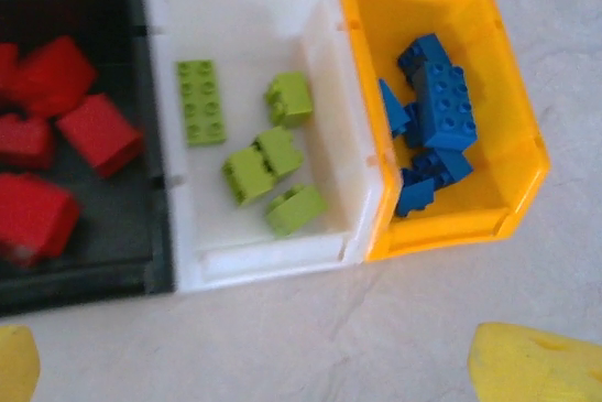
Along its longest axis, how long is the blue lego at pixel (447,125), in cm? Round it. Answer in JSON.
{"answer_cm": 7}
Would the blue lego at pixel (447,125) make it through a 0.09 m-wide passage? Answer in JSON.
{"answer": true}
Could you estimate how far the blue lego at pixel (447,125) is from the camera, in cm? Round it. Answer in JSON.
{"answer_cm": 30}
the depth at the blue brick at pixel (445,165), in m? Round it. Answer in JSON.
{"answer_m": 0.31}
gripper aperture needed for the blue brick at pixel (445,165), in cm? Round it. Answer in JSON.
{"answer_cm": 4}
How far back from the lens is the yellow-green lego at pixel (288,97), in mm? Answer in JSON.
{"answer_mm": 301}
